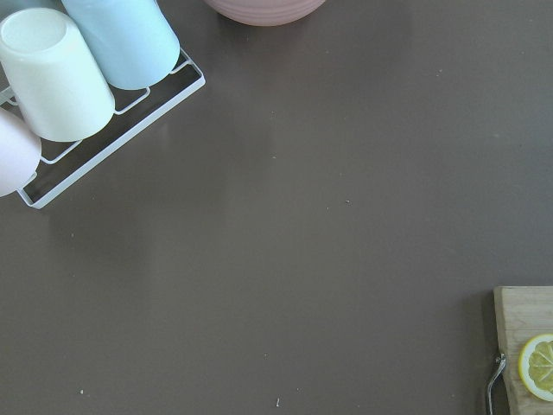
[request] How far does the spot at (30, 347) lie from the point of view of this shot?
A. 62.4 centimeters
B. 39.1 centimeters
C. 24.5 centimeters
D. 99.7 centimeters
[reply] B
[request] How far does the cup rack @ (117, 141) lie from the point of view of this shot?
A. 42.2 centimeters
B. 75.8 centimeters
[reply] A
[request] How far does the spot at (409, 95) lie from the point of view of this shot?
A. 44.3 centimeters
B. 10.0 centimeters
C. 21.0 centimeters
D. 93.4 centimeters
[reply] A
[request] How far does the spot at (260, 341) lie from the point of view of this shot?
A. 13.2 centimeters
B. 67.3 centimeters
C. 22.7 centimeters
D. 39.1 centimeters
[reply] D
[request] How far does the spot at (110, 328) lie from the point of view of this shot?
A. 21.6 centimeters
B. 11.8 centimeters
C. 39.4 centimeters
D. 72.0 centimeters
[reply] C
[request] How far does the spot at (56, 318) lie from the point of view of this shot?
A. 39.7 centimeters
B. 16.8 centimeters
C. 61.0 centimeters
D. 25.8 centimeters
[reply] A
